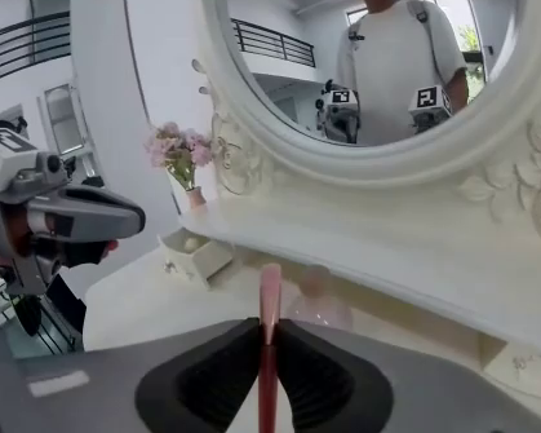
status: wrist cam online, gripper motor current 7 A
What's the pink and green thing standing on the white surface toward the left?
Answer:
A vase of pink flowers
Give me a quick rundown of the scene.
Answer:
A gripper is holding a slim pink stick in front of a white vanity with a round, ornate-framed mirror. There's a small open drawer and a vase of flowers on the left, plus a second gripper reaching in from that side. The mirror shows a person in a light t-shirt with marker-tagged devices, and there are dark railings in the background.
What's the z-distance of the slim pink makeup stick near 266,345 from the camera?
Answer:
9.6 cm.
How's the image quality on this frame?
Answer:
It's brightly lit but a bit soft, with pale areas looking washed out.
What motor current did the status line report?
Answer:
7 A
